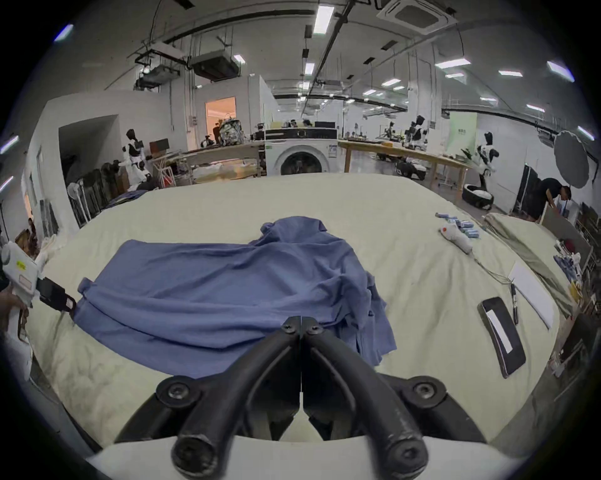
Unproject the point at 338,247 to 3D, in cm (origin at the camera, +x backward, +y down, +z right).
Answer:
(-34.5, 1.4, 7.5)

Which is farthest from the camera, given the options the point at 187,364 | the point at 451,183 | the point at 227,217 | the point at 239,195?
the point at 451,183

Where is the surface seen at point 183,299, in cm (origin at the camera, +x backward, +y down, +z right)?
(-25.7, 10.5, -20.5)

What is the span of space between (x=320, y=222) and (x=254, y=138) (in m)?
2.60

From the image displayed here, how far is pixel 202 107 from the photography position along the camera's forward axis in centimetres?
445.3

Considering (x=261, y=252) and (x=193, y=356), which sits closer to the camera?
(x=193, y=356)

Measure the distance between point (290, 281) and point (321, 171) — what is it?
4.412ft

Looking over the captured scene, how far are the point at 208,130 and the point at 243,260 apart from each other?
6980 millimetres

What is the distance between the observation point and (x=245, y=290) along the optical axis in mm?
281

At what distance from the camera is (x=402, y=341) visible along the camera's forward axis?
7.67 inches

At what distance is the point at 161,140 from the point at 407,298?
6.23m

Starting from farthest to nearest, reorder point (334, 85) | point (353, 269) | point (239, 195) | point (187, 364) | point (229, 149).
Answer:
point (334, 85) → point (229, 149) → point (239, 195) → point (353, 269) → point (187, 364)

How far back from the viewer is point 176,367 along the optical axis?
160 millimetres

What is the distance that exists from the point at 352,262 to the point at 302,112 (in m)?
8.29

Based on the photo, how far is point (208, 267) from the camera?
1.045ft

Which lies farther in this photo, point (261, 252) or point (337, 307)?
point (261, 252)

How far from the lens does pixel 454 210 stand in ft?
1.85

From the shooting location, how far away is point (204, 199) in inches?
25.92

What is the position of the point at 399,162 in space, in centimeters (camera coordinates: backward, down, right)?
(-357.8, -185.5, 237.0)

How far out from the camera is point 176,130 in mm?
4135

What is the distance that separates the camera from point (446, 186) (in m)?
3.38

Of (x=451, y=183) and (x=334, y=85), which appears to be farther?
(x=334, y=85)

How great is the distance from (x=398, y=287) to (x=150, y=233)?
67.7 centimetres
